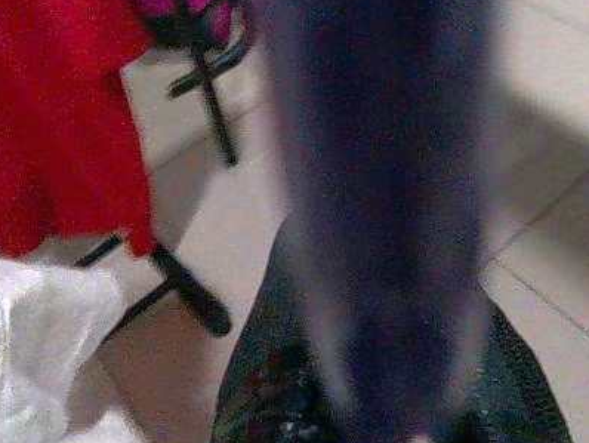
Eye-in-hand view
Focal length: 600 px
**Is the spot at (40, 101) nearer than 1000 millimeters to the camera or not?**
Yes

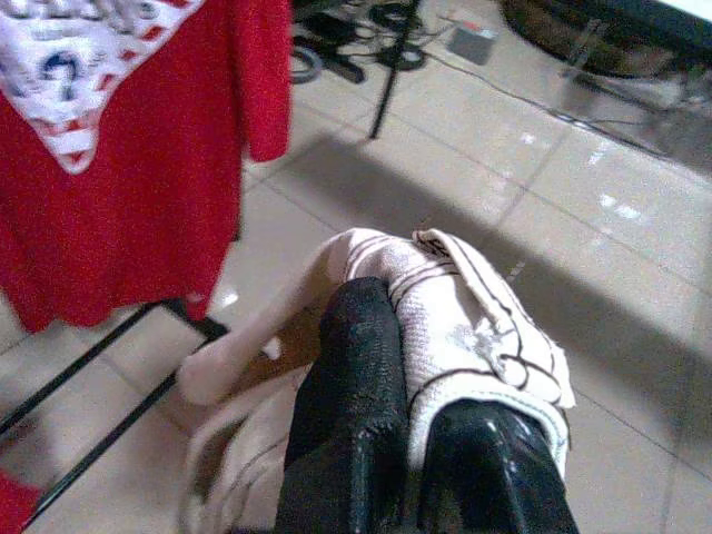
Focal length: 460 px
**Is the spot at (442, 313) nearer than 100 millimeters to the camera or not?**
Yes

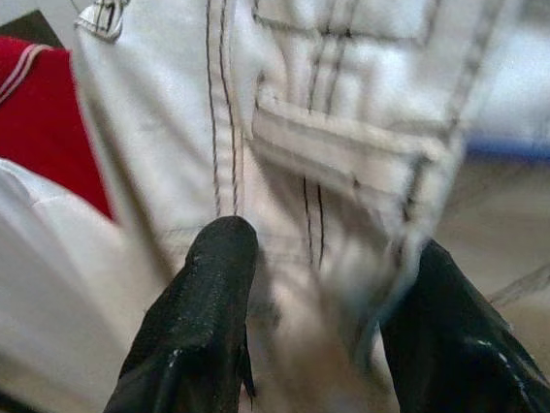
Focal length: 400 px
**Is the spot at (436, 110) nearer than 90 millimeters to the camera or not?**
Yes

